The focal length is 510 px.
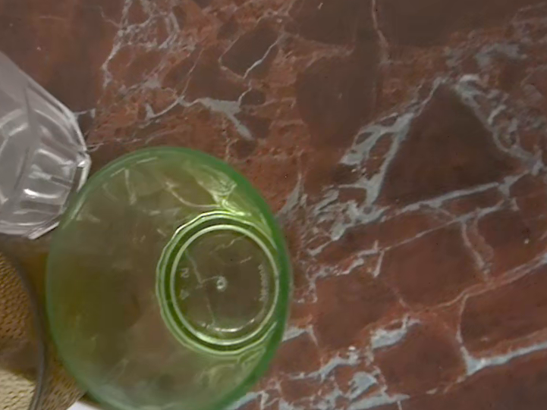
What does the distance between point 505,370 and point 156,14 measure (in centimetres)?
19.7

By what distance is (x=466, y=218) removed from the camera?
208 mm

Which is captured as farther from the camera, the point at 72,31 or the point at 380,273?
the point at 72,31

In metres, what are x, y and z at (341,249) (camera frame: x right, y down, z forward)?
(0.024, 0.017, 0.213)

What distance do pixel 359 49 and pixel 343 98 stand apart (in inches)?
0.75

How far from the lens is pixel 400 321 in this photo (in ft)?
0.676

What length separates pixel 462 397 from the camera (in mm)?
200

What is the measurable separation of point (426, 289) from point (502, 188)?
0.140ft

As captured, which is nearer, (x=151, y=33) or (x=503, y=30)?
(x=503, y=30)

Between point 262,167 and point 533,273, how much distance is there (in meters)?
0.102

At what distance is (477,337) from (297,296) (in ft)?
0.207

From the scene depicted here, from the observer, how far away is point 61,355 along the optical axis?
14.6 cm

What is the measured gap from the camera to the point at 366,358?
206 mm

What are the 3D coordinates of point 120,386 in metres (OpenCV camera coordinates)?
(-0.044, 0.049, 0.140)

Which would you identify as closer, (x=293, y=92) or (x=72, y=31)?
(x=293, y=92)

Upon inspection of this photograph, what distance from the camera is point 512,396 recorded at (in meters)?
0.198

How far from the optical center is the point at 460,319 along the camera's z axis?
8.01 inches

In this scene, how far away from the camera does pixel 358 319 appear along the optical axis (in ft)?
0.683

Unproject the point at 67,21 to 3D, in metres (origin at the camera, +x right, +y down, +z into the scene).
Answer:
(-0.105, -0.087, 0.248)

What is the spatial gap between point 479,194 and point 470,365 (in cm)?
5.7

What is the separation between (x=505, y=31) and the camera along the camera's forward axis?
0.215 meters
